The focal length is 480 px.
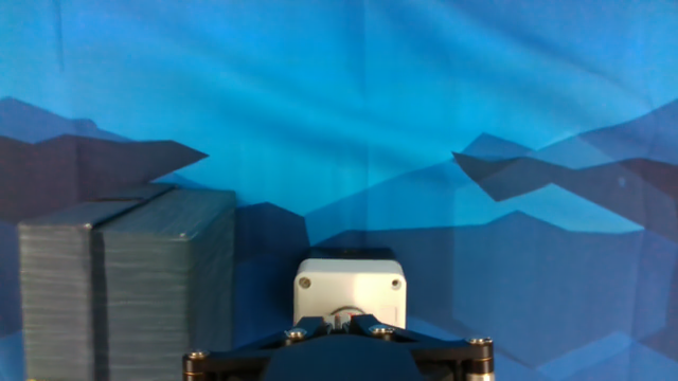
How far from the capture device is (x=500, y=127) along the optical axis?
1.145ft

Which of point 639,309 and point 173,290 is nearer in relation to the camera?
point 173,290

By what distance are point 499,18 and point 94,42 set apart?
28.8 cm

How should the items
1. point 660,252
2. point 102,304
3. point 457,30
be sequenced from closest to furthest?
point 102,304, point 457,30, point 660,252

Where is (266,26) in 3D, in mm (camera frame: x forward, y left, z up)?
(340, 54, 121)

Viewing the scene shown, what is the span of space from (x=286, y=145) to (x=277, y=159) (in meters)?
0.01

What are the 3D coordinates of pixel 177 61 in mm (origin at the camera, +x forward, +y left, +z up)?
(345, 119, 97)

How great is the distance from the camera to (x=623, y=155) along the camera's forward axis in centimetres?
35.1

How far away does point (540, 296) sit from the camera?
36.9cm

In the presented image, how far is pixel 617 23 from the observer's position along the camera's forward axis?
0.34m

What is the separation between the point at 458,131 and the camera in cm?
35.0

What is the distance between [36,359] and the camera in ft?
0.71

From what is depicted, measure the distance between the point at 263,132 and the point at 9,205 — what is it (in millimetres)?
201

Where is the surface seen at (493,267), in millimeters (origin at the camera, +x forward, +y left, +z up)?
(366, -114, -53)

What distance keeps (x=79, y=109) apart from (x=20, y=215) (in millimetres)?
94

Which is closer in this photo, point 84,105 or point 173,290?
point 173,290

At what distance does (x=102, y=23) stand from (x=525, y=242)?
0.35 metres

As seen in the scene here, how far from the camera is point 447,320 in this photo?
1.224 feet

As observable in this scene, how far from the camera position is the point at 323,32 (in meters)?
0.34

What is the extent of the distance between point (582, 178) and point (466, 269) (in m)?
0.11

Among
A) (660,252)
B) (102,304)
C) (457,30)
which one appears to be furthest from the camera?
(660,252)

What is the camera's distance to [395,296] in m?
0.29
